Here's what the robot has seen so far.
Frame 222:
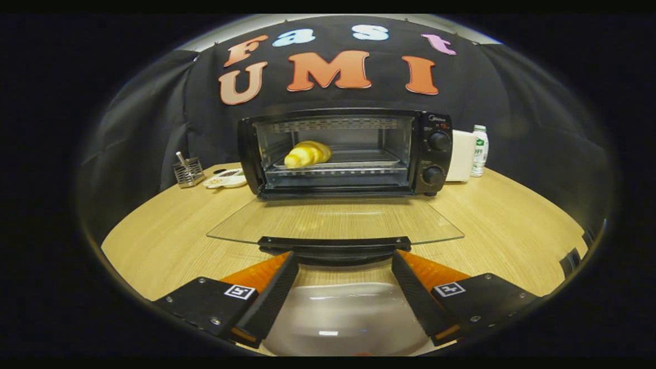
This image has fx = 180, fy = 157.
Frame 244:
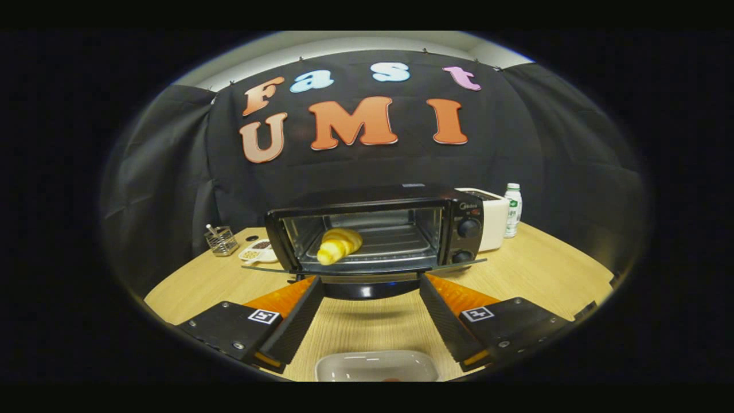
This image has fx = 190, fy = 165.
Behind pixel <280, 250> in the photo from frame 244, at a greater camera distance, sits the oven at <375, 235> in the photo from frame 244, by 5.0 in.
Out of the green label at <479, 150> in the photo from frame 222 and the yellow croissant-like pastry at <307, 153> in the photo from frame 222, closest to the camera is the yellow croissant-like pastry.
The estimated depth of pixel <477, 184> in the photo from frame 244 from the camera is 29.5 in.
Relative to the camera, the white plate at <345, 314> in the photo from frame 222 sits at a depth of 4.5 in.
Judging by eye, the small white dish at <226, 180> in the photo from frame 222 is 18.5 in from the camera.
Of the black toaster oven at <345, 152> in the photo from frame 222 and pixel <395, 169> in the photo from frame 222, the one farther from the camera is the black toaster oven at <345, 152> in the photo from frame 222.
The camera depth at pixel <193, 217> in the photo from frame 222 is 11.8 in.
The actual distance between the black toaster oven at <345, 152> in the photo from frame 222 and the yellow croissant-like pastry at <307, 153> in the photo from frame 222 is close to 6.9 in.
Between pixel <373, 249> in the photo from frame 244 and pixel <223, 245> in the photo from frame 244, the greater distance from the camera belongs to pixel <223, 245> in the photo from frame 244.
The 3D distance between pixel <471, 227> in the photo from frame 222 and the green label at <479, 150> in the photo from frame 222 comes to 12.5 in.
